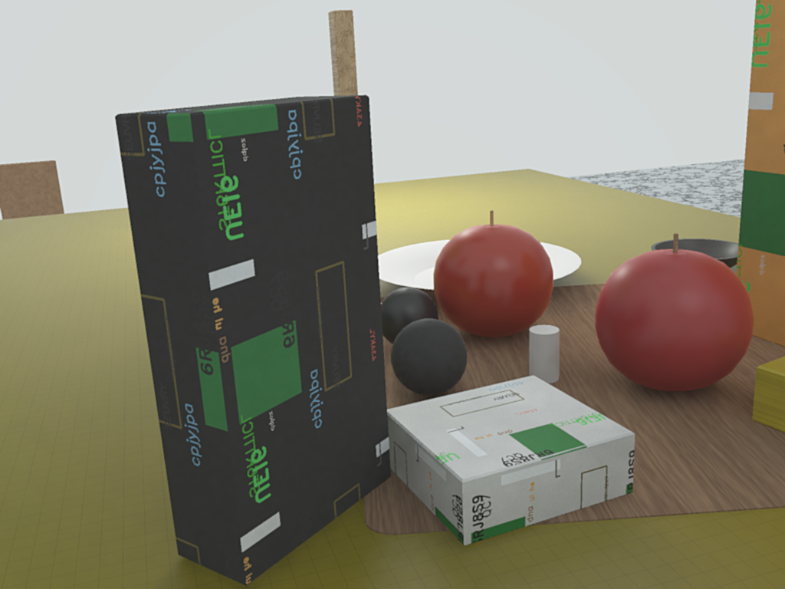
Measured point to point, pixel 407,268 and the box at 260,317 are 420 mm apart.
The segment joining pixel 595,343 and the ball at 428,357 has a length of 143 mm.
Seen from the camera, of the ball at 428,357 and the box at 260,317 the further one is the ball.
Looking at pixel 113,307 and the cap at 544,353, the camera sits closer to the cap at 544,353.
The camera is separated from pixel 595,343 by 515 mm.
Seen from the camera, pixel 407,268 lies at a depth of 694 mm.
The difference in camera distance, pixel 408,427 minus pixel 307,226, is 52 mm.
